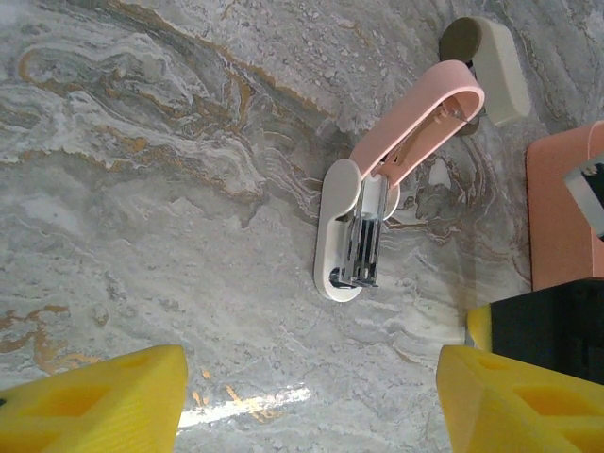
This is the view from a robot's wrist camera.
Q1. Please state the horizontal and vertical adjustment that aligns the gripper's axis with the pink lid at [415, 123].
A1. 39 millimetres to the right and 47 millimetres up.

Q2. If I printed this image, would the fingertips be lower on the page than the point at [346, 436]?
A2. No.

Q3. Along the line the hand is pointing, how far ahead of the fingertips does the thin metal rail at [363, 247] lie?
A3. Approximately 82 millimetres.

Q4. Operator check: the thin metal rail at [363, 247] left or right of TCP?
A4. Right.

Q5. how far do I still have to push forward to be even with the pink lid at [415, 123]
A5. Approximately 73 millimetres.

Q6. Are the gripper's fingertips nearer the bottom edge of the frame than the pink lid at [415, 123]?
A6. Yes.

